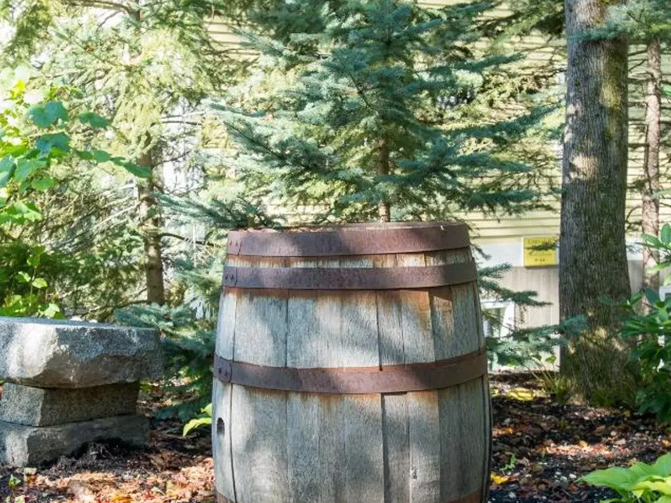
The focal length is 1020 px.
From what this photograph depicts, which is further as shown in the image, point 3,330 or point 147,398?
point 147,398

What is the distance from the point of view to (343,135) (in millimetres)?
5755

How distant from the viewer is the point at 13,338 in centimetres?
440

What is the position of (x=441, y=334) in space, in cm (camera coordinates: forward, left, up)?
(275, -28, -22)

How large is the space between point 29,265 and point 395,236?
4.10m

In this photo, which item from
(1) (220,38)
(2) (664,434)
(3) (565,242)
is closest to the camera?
(2) (664,434)

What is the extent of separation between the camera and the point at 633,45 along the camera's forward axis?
1083 centimetres

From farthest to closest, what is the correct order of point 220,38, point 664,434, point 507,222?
1. point 507,222
2. point 220,38
3. point 664,434

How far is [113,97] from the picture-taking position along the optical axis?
313 inches

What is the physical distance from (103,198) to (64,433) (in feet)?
13.4

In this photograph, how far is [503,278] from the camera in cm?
1170

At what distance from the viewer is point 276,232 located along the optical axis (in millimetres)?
2746

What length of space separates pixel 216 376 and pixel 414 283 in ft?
2.15

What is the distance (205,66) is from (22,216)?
2405 mm

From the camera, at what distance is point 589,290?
5955mm

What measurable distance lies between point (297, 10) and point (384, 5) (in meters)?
1.03

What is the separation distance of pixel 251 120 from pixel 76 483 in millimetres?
2148

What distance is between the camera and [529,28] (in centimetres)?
925

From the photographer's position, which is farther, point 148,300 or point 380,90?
point 148,300

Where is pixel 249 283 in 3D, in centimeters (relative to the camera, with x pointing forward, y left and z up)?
(277, 23, -9)

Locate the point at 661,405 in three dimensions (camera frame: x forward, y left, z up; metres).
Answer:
(5.16, -1.66, -0.79)

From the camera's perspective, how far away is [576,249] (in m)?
6.01

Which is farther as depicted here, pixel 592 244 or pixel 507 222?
pixel 507 222
